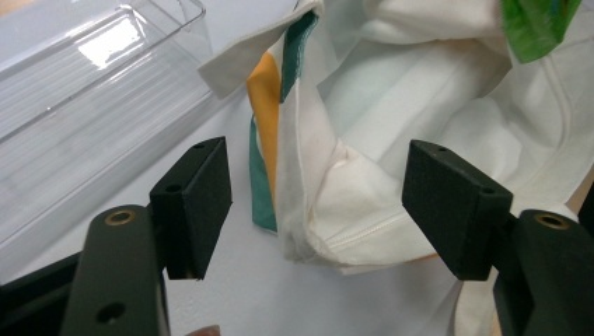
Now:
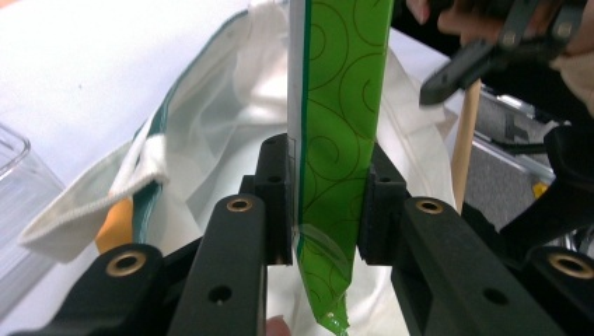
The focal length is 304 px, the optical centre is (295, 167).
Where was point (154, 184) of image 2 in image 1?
[311, 15]
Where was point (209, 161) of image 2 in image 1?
[333, 62]
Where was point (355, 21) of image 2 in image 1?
out of view
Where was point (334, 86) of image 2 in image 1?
out of view
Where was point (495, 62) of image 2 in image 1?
out of view
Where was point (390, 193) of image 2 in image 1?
on the gripper
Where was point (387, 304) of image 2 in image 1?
hidden
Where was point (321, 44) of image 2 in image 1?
out of view
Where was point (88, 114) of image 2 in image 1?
[233, 19]
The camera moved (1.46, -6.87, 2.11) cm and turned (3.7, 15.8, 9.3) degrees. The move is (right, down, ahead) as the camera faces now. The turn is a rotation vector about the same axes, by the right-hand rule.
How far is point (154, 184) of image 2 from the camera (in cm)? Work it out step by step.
In image 1: (311, 15)
Lens distortion: small
Corrected for the turn = (311, 15) rotated by (-3.7, -15.8, -9.3) degrees = (203, 40)
Parallax in y = 40 - 184 = -144 px
Pixels from centre = 40 - 167 = -127 px
Depth = (focal length · move down - pixels from centre · move ahead) / parallax = (304 · (-6.87) - (-127) · 2.11) / (-144) = (-2088.48 - (-267.97)) / (-144) = -1820.51 / (-144) = 12.6 cm
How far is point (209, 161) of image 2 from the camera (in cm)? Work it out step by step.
In image 1: (333, 62)
Lens distortion: small
Corrected for the turn = (333, 62) rotated by (-3.7, -15.8, -9.3) degrees = (233, 85)
Parallax in y = 85 - 161 = -76 px
Pixels from centre = 85 - 167 = -82 px
Depth = (focal length · move down - pixels from centre · move ahead) / parallax = (304 · (-6.87) - (-82) · 2.11) / (-76) = (-2088.48 - (-173.02)) / (-76) = -1915.46 / (-76) = 25.2 cm
